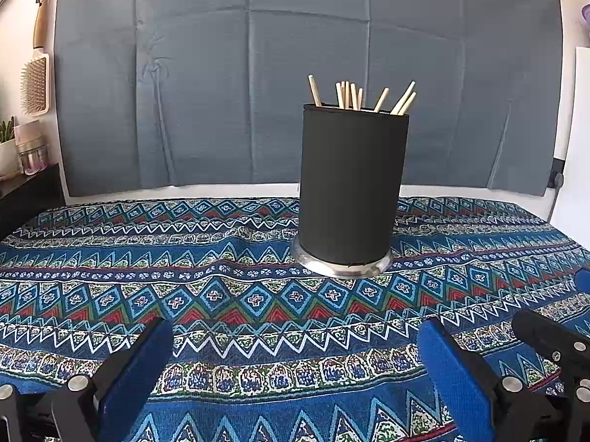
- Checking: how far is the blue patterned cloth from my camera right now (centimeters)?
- 25.7 cm
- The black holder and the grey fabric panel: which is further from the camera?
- The grey fabric panel
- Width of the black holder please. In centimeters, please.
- 10.0 cm
